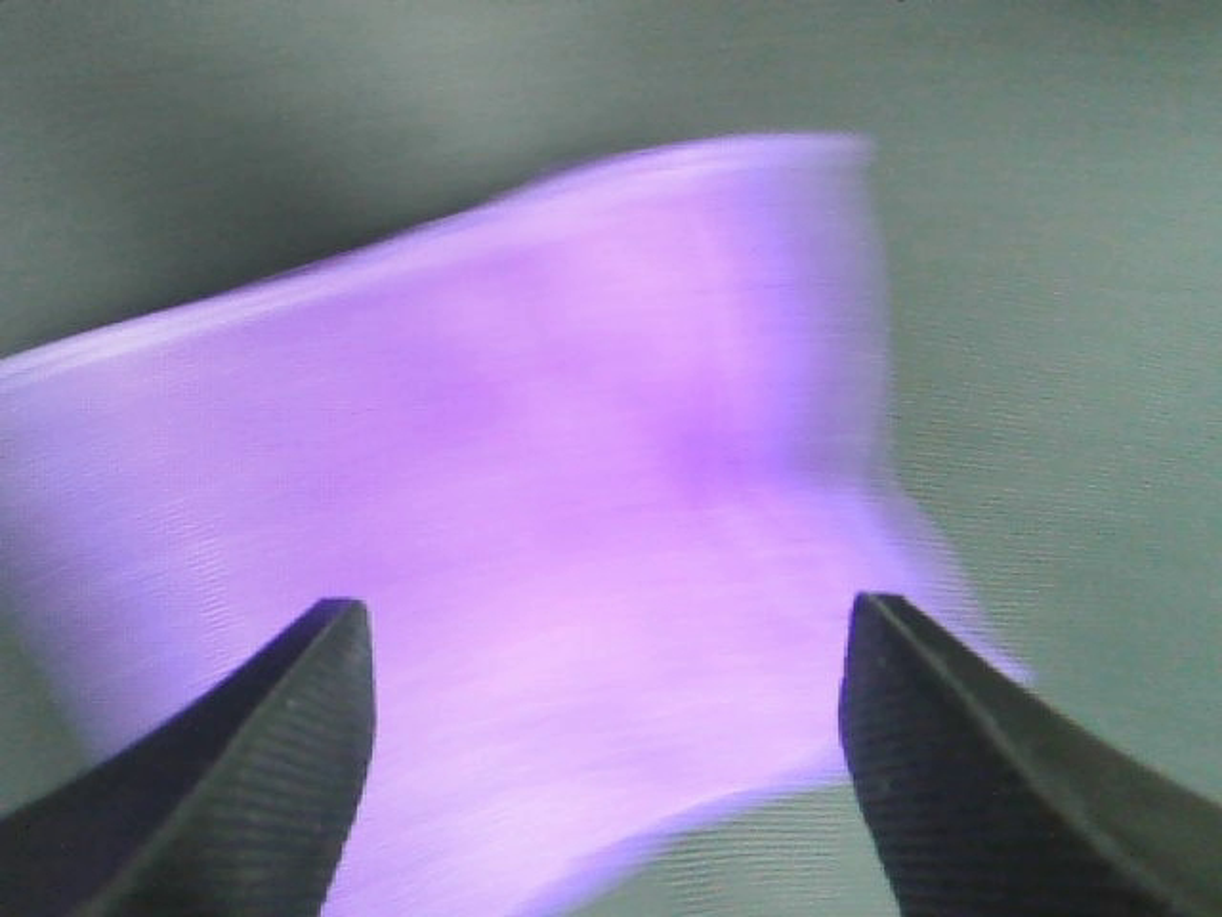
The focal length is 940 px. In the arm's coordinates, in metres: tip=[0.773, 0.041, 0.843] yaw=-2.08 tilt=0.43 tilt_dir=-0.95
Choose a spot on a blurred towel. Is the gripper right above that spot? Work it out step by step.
Blurred towel: pixel (497, 476)
Going straight down, the gripper lands at: (511, 558)
Offset right in the image ≈ -0.004 m
Offset up in the image ≈ 0.020 m
Image right, in the arm's axes = (cos(yaw), sin(yaw)) = (cos(-2.08), sin(-2.08)) = (-0.487, -0.873)
Image up, in the arm's axes = (-sin(yaw), cos(yaw)) = (0.873, -0.487)
Move = offset right * image right + offset up * image up = -0.004 * (-0.487, -0.873) + 0.020 * (0.873, -0.487) = (0.019, -0.006) m
New position = tip + move = (0.773, 0.041) + (0.019, -0.006) = (0.792, 0.035) m
Distance to move = sqrt(0.019^2 + (-0.006)^2) = 0.01992 m
Lined up (within 0.02 m)? 0.01992 < 0.02, so yes
